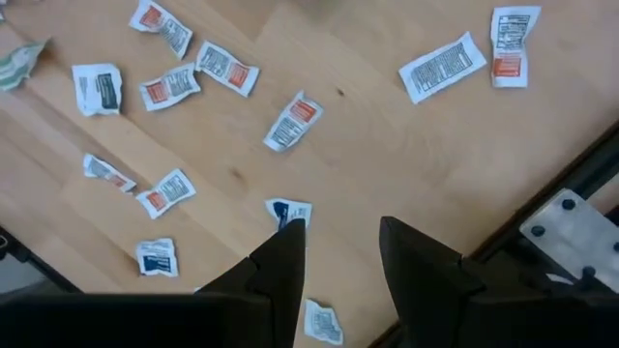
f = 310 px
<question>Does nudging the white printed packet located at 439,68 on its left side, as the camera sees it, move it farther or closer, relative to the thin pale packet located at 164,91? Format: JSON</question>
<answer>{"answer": "farther"}</answer>
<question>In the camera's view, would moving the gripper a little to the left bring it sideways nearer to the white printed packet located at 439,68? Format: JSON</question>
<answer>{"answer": "no"}</answer>
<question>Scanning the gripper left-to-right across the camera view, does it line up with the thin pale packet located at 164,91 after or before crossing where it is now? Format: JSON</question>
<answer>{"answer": "before"}</answer>
